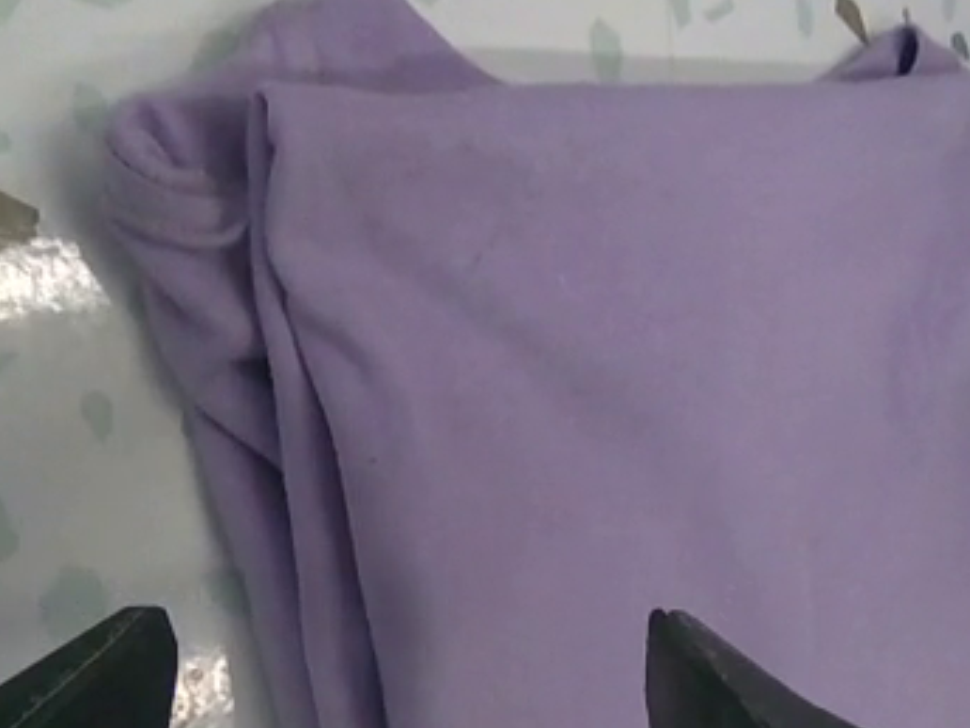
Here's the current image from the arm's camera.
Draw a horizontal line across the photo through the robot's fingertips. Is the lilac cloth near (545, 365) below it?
No
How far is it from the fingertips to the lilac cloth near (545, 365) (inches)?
Roughly 3.1 inches
